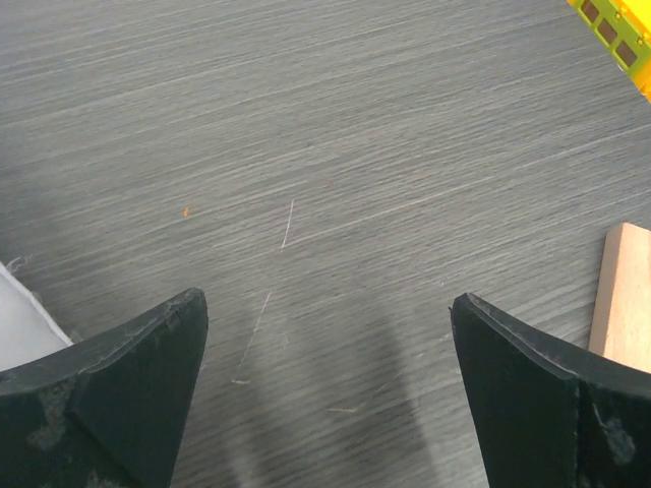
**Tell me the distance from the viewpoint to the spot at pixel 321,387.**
19.8 cm.

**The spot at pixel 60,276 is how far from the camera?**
21.9 cm.

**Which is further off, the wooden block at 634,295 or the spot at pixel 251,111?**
The spot at pixel 251,111.

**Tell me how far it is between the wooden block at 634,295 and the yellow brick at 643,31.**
18.7 cm.

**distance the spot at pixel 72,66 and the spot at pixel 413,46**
21.6 cm.

